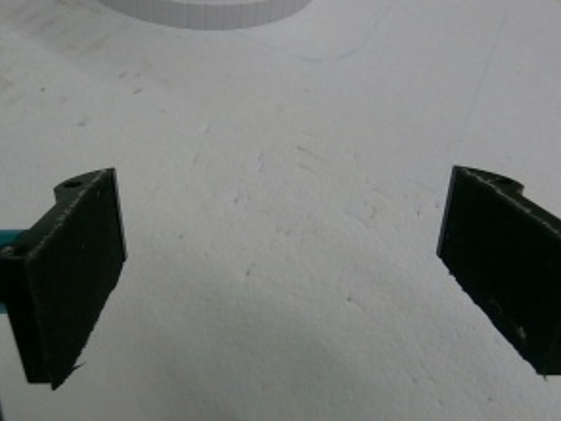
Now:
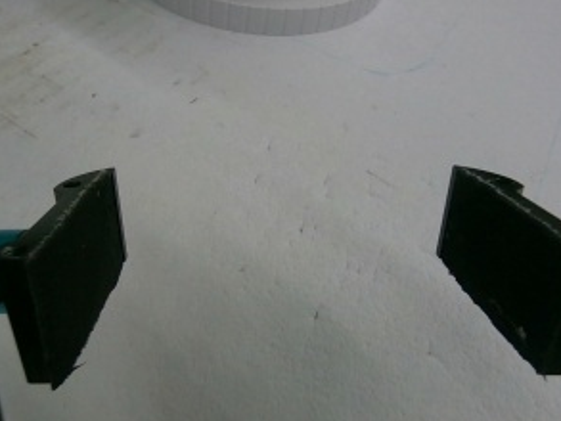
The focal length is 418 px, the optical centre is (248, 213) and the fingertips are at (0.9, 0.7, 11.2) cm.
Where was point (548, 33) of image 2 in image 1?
[469, 21]
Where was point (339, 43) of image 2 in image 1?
[275, 34]
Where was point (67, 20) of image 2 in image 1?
[16, 21]
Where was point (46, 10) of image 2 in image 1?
out of view
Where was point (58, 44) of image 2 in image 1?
[7, 44]
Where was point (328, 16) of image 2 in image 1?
[264, 10]
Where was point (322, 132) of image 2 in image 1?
[257, 114]
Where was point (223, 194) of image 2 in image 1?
[164, 172]
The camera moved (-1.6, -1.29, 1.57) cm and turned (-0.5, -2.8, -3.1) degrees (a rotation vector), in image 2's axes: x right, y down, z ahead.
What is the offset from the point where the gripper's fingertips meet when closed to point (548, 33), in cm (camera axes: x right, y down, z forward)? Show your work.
Match in image 1: (469, 21)
Lens distortion: small
Corrected for the turn = (469, 21) rotated by (0.5, 2.8, 3.1) degrees = (507, 24)
Disparity in x = 507 − 548 = -41 px
Pixels from centre = 507 − 248 = 259 px
Depth = (focal length × move right − pixels from centre × move ahead) / disparity = (418 × (-1.6) − 259 × 1.57) / (-41) = (-668.8 − 406.63) / (-41) = -1075.43 / (-41) = 26.2 cm
Right of the camera ≈ 19.0 cm
Down from the camera ≈ -11.5 cm
From the fingertips = (right, down, depth) − fingertips = (19.0, -11.5, 26.2) − (0.9, 0.7, 11.2) = (18.1, -12.2, 15.0) cm
Between the fingers? no
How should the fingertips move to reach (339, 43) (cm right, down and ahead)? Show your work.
Match in image 1: (275, 34)
Lens distortion: small
Corrected for the turn = (275, 34) rotated by (0.5, 2.8, 3.1) degrees = (306, 31)
Disparity in x = 306 − 339 = -33 px
Pixels from centre = 306 − 248 = 58 px
Depth = (focal length × move right − pixels from centre × move ahead) / disparity = (418 × (-1.6) − 58 × 1.57) / (-33) = (-668.8 − 91.06) / (-33) = -759.86 / (-33) = 23.0 cm
Right of the camera ≈ 5.1 cm
Down from the camera ≈ -9.5 cm
From the fingertips = (right, down, depth) − fingertips = (5.1, -9.5, 23.0) − (0.9, 0.7, 11.2) = (4.2, -10.2, 11.8) cm
Between the fingers? no
